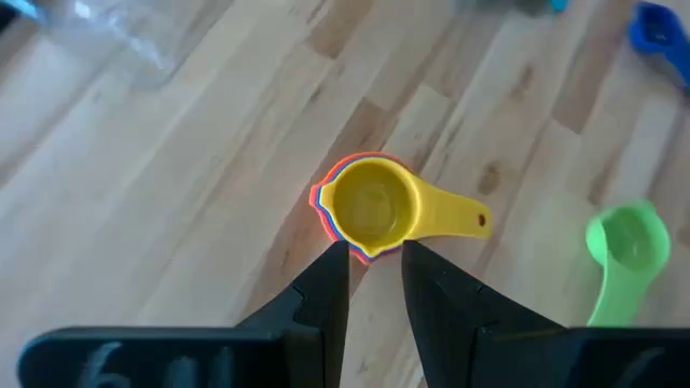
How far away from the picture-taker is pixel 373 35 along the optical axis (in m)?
0.37

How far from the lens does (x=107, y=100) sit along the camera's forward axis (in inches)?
12.74

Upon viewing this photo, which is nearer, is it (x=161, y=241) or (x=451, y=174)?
(x=161, y=241)

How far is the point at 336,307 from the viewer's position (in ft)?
0.24

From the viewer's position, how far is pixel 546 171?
360 mm

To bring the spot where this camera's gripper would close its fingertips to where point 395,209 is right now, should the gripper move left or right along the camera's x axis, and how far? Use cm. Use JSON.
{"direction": "right", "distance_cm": 3.0}

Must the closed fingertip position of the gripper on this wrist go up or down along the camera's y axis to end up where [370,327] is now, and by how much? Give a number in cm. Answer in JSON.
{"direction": "down", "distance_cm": 9.7}

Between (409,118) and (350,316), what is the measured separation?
0.658 feet

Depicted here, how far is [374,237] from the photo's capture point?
0.916 feet

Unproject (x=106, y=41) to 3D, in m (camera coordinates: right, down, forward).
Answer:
(-0.233, -0.151, 0.335)

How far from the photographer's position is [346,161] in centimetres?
27.9

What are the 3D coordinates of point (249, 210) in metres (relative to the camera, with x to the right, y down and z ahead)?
(-0.089, 0.012, 0.319)

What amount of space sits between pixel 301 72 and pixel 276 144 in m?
0.08

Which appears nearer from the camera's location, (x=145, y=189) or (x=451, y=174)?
(x=145, y=189)

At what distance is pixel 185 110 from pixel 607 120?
44.3 centimetres

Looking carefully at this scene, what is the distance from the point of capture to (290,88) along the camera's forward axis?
346 millimetres

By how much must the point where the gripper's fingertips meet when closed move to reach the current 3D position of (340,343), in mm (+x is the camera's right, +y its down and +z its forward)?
(-12, 17, -24)

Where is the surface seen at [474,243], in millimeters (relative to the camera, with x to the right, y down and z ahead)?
(123, 44, 336)

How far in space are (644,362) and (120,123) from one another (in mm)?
383

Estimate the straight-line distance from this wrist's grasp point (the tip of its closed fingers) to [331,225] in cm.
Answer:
15.4

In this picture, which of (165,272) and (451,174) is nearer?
(165,272)

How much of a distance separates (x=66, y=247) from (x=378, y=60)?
0.34 m

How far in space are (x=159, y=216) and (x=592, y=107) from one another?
1.507 ft

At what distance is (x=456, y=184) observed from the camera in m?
0.35

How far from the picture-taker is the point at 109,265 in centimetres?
29.6
